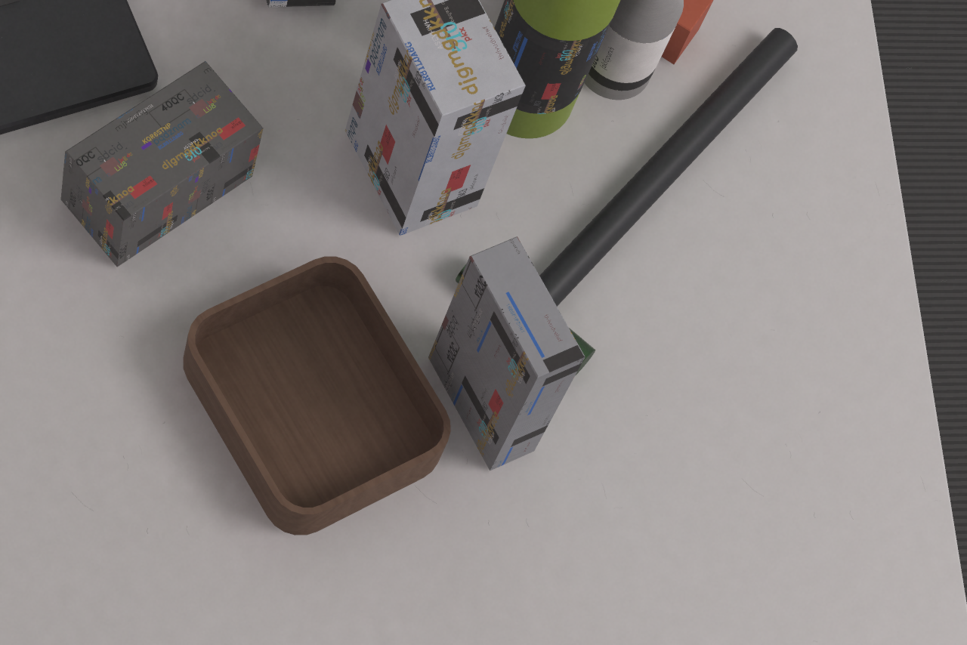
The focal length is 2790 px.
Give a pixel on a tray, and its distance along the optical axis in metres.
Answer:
(315, 395), 1.968 metres

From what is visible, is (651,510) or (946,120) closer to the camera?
(651,510)

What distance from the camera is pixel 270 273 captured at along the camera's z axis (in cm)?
200.3

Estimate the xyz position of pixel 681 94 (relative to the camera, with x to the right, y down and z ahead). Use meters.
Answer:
(0.150, -0.173, 2.122)

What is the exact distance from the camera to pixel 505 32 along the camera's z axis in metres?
1.987

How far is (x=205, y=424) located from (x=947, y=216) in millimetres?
1388

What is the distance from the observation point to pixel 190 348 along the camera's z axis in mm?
1921

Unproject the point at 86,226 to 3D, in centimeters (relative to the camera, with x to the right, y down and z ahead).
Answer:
(-28.2, -6.8, 198.5)

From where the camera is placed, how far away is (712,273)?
2066 millimetres

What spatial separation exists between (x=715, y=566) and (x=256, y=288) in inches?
14.87

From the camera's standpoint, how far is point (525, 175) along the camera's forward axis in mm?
2071

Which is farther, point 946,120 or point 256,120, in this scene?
point 946,120

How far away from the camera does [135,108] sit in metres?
1.948

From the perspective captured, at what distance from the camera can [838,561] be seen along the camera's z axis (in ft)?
6.533

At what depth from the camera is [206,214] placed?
2012 millimetres

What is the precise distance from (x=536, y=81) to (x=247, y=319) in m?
0.268

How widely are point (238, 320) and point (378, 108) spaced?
0.590ft

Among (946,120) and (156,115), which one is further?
(946,120)
